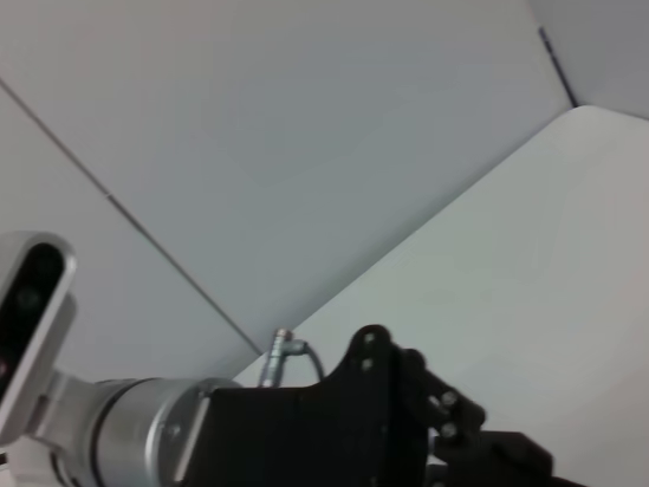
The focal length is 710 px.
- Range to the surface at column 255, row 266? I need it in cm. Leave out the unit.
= 69.1
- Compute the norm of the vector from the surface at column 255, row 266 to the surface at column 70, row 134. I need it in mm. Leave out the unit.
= 203
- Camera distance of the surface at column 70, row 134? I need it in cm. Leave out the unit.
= 59.6
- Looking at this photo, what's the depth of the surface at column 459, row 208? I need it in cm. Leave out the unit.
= 68.9
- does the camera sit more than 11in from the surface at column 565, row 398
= yep
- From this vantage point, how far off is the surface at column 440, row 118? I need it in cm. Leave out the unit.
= 69.4
